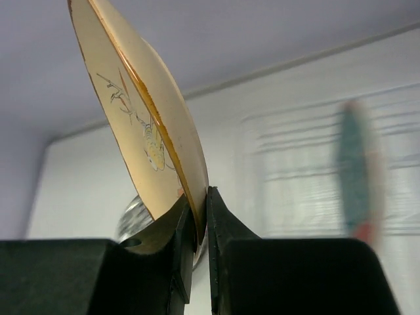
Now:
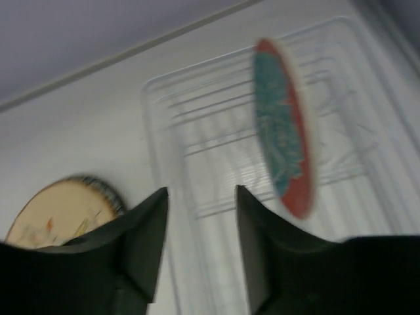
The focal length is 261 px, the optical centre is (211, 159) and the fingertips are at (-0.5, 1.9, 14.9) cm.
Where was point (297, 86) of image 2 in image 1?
[367, 151]
